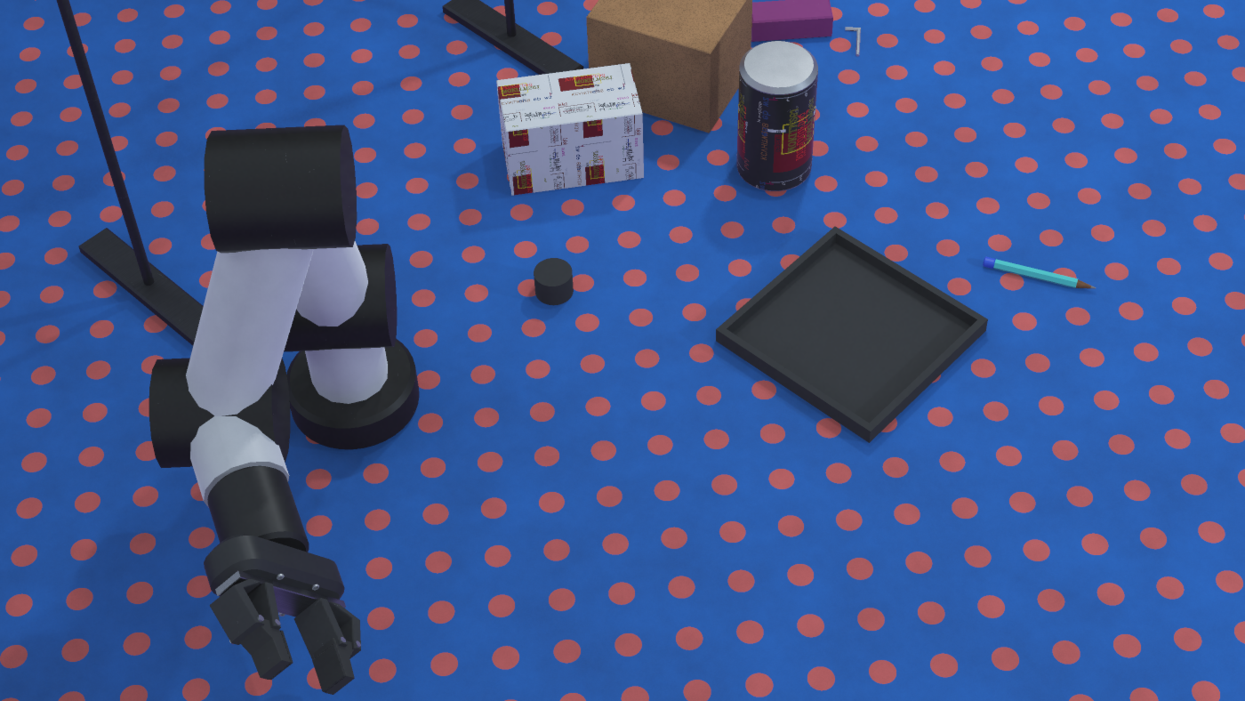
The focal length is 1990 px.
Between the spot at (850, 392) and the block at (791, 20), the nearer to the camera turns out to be the spot at (850, 392).
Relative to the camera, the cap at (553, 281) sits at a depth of 1.6 meters.
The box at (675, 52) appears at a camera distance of 1.7 meters.
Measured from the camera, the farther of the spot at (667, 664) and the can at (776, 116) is the can at (776, 116).
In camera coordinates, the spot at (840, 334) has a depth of 1.6 meters.
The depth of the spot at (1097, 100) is 1.8 meters.
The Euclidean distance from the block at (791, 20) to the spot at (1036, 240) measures 0.3 meters.
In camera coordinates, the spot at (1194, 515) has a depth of 1.5 meters.
